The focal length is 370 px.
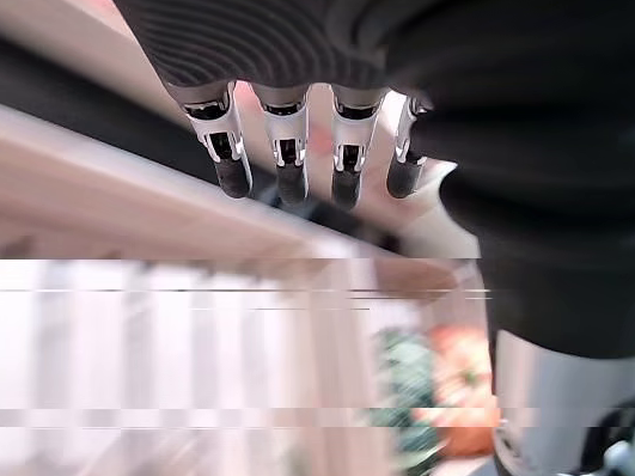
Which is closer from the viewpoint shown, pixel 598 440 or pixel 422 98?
pixel 422 98

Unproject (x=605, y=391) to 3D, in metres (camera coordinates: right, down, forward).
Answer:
(0.087, 0.046, 0.109)

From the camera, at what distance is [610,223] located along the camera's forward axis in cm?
6.5

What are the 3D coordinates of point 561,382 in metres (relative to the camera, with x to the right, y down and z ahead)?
(0.074, 0.044, 0.111)

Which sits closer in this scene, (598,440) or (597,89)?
(597,89)

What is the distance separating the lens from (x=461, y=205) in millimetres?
80

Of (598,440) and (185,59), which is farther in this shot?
(598,440)

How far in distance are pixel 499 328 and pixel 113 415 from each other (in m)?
0.431

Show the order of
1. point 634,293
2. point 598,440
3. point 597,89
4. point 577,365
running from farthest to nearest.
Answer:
1. point 598,440
2. point 577,365
3. point 634,293
4. point 597,89

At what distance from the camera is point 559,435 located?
157 mm

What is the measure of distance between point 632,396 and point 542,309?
0.056m

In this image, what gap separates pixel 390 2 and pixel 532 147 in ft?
0.099

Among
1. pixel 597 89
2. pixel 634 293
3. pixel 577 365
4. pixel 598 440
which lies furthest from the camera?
pixel 598 440

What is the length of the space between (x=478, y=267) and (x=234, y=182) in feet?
0.395

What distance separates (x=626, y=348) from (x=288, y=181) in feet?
0.461

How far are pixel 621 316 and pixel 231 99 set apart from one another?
129 millimetres

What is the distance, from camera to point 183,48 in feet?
0.271

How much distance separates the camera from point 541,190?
0.066 m

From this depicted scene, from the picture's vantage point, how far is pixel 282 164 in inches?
6.96

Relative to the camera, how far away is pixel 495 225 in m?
0.076

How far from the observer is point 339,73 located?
3.23 inches

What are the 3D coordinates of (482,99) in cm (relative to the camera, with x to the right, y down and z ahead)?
(2.6, -2.2, 6.2)

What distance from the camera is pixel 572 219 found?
6.7cm
